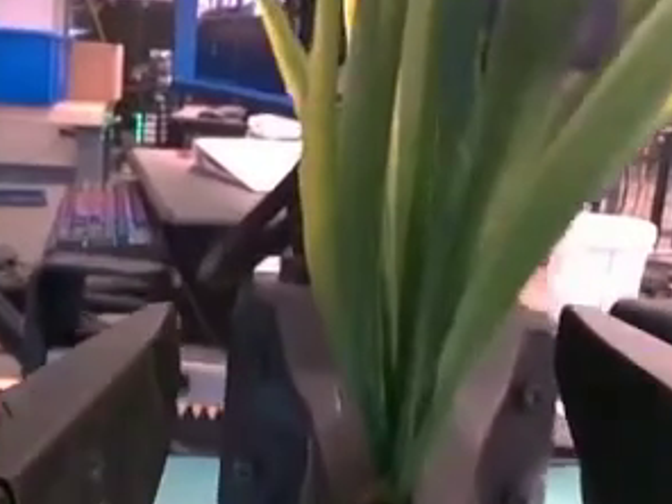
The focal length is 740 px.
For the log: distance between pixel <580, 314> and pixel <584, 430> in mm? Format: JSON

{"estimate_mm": 15}

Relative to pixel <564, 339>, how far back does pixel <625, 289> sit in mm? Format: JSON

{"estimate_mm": 3214}

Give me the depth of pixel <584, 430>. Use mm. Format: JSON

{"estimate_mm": 99}

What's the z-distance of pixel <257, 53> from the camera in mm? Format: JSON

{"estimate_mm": 1100}

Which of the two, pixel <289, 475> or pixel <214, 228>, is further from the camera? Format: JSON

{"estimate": "pixel <214, 228>"}

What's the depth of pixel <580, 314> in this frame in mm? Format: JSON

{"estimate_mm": 102}

